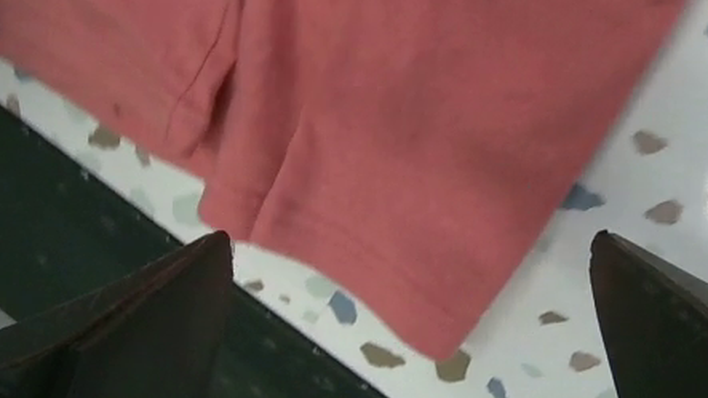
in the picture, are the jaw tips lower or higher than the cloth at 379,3 lower
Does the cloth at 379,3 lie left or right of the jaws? left
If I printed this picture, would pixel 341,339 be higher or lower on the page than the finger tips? lower
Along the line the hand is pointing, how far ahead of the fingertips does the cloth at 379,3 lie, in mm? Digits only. 97
